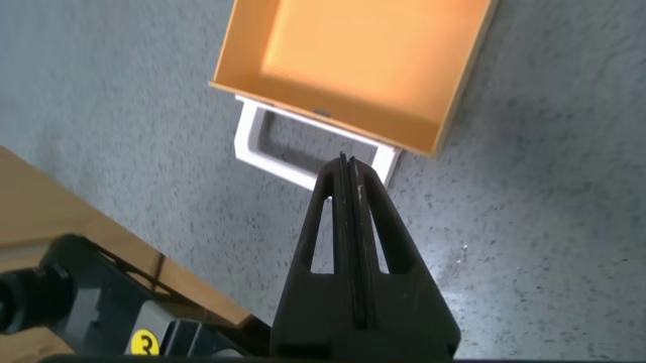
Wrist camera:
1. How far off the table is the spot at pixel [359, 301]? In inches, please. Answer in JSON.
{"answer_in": 8}
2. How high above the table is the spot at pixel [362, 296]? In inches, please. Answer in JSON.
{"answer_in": 8}
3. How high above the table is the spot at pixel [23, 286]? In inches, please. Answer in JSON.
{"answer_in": 2}
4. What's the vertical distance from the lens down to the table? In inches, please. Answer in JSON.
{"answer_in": 11}
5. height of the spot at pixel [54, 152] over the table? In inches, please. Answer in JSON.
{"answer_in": 0}
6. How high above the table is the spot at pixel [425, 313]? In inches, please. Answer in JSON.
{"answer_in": 8}
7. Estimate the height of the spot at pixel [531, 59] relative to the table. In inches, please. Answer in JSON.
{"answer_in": 0}
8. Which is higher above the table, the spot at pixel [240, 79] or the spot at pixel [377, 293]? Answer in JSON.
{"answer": "spot at pixel [377, 293]"}
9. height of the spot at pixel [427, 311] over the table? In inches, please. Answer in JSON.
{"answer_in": 8}
